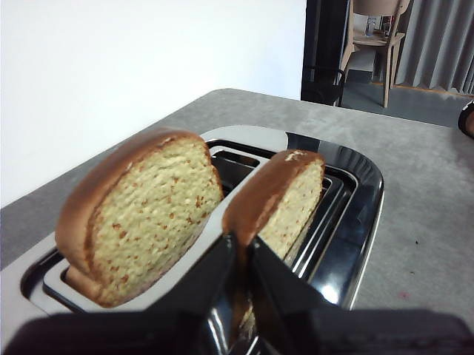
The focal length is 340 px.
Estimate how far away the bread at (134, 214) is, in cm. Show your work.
True size: about 10.4 cm
Opposite edges: (67, 282), (205, 144)
Size in the image = sqrt((205 - 67)^2 + (282 - 144)^2) = 195 px
Depth = focal length * true size / size in the image = 340 * 10.4 / 195 = 18.1 cm
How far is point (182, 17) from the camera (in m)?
0.729
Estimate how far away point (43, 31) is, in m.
0.486
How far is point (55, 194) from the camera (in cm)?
52.9
